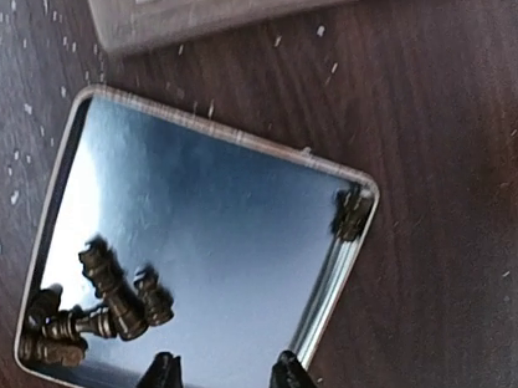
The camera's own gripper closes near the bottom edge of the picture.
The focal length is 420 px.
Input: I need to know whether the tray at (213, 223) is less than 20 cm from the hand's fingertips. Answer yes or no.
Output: Yes.
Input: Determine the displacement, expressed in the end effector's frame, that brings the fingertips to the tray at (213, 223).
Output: Left: 0.5 cm; down: 4.1 cm; forward: 12.4 cm.
